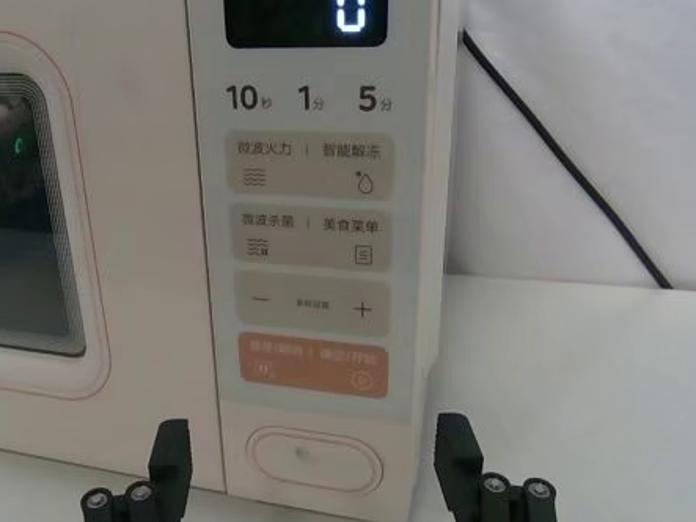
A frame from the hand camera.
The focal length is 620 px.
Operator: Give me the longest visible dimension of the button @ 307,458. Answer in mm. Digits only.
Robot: 56
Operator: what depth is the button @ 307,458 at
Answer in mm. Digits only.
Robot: 255
